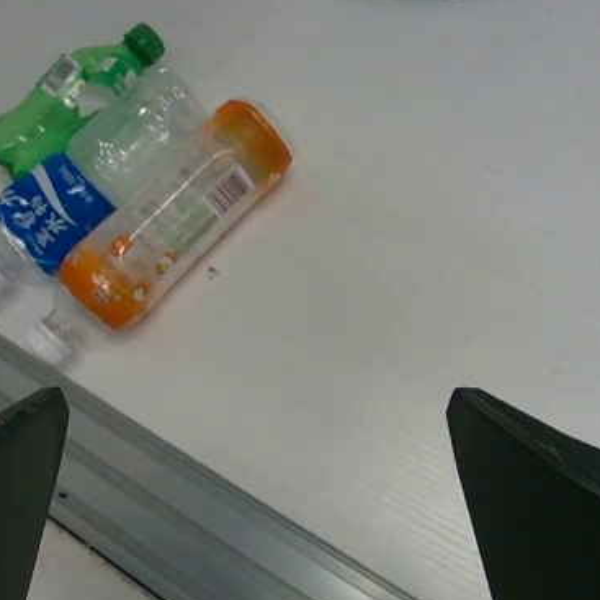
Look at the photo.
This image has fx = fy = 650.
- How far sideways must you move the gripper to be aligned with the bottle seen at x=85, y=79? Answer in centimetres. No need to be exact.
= 12 to the left
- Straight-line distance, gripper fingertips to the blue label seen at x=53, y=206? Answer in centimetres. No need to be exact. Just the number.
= 33
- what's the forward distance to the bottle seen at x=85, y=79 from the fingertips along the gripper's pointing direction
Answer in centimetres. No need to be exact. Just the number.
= 35
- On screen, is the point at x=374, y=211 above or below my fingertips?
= above
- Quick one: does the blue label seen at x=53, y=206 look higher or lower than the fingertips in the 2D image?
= higher
